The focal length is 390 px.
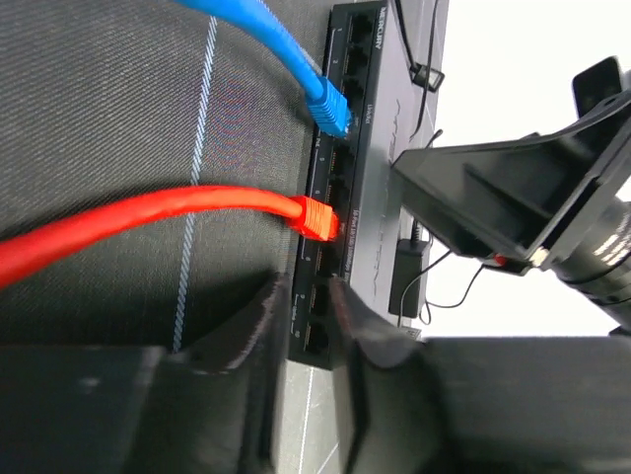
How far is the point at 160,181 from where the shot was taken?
0.091m

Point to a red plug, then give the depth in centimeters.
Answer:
[317,217], 14.7 centimeters

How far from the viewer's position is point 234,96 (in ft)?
0.373

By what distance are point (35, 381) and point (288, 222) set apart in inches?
4.64

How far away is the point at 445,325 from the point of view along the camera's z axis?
0.665m

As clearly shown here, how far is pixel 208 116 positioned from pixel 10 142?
0.051 metres

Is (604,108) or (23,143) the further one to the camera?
(604,108)

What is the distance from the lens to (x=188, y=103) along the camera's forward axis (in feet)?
0.317

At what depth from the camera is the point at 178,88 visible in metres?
0.093

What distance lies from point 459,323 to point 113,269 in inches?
25.81

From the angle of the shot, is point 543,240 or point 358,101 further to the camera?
point 543,240

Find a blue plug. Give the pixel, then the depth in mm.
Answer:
(328,107), 139 mm

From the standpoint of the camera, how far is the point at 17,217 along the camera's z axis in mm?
63

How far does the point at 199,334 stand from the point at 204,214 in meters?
0.035

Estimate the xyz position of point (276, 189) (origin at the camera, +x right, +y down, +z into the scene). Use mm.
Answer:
(-15, -19, 146)

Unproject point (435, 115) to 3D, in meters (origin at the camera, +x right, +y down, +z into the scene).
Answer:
(0.189, -0.197, 0.613)

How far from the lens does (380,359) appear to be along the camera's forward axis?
0.071 m

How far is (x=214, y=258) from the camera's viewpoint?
114 mm

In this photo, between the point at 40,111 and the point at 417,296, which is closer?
the point at 40,111
